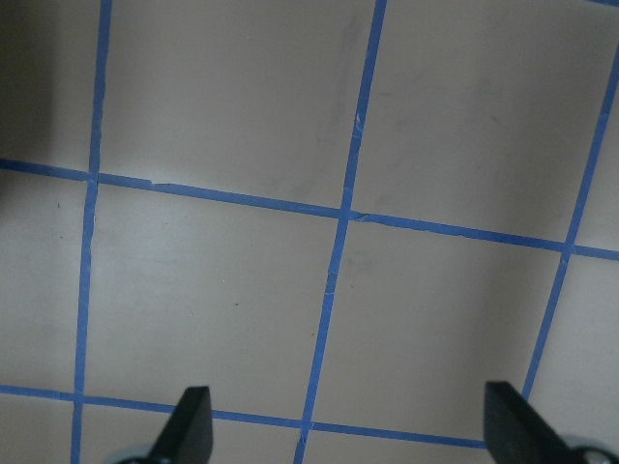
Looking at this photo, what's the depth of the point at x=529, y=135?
44.7 cm
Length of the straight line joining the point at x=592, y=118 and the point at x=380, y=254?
25.2 cm
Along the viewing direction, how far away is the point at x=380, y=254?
46.4 cm
